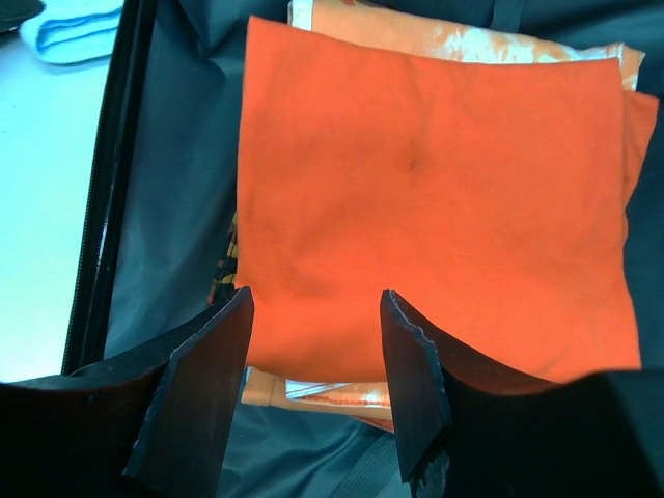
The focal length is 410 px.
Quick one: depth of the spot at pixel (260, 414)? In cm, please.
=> 29.1cm.
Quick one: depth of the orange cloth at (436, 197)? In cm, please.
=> 23.3cm.
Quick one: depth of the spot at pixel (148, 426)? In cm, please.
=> 6.8cm.
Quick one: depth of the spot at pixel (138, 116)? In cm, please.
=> 23.4cm.
